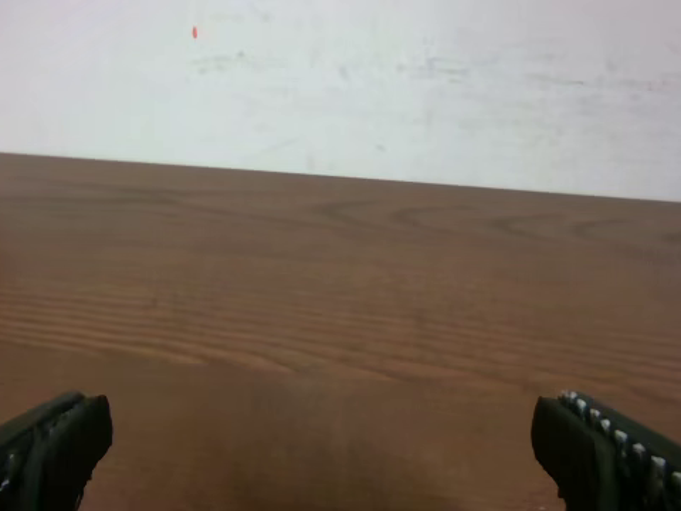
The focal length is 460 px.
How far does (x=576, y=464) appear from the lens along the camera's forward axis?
8.0cm

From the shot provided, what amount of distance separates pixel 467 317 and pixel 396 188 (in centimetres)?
25.4

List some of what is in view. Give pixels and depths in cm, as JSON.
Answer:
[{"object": "white wall", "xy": [363, 71], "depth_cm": 54.4}]

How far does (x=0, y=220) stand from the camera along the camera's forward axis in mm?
463

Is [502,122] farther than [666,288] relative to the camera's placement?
Yes

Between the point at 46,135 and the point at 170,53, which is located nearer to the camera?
the point at 170,53

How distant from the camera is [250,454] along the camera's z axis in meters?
0.265

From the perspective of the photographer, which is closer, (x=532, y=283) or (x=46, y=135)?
(x=532, y=283)

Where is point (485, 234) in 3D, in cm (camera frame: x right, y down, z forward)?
(15.7, -2.2, 50.6)

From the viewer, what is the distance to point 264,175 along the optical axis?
0.605 metres

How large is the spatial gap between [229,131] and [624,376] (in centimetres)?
49.4

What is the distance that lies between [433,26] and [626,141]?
0.914ft

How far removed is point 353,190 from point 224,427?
364 mm

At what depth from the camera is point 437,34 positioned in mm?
521

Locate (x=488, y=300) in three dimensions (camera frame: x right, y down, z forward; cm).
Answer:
(13.0, 3.9, 40.8)

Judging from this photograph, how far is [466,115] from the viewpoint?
56.5cm

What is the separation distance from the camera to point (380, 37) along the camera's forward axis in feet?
1.722

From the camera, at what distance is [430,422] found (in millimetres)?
294
